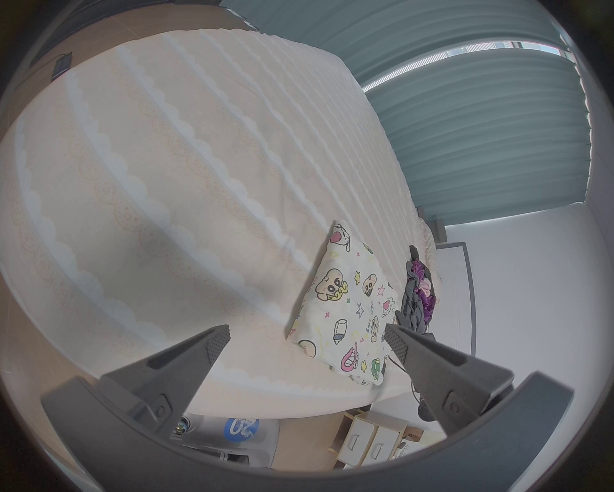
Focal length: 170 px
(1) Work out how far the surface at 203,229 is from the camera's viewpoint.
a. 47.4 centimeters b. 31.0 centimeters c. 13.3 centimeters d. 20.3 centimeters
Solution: c
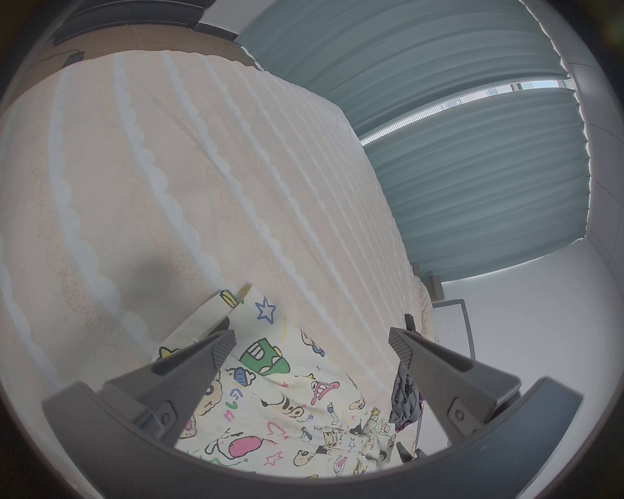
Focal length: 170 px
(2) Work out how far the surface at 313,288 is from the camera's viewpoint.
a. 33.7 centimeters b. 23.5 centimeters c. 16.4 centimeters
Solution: b
